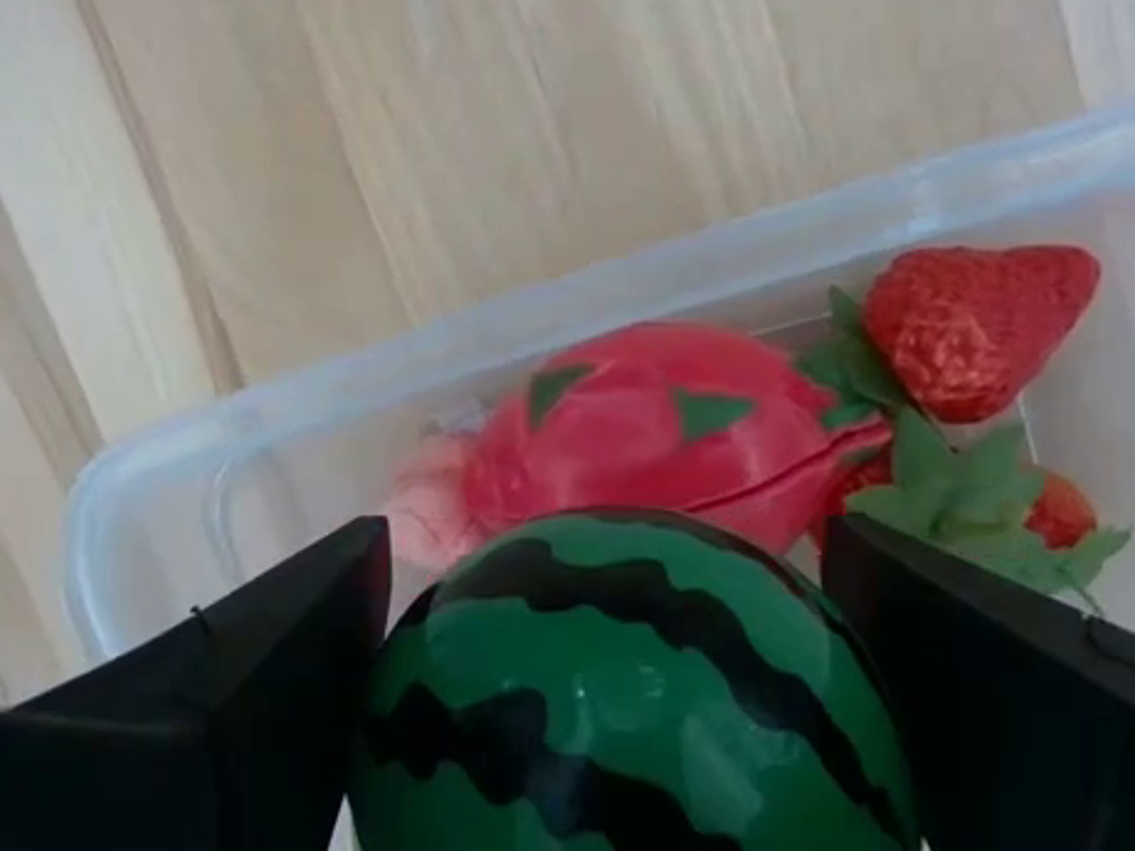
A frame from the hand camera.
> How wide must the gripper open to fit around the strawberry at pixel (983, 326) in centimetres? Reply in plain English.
It's about 3 cm across.
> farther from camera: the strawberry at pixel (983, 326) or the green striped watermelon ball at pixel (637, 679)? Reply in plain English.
The strawberry is the farther one.
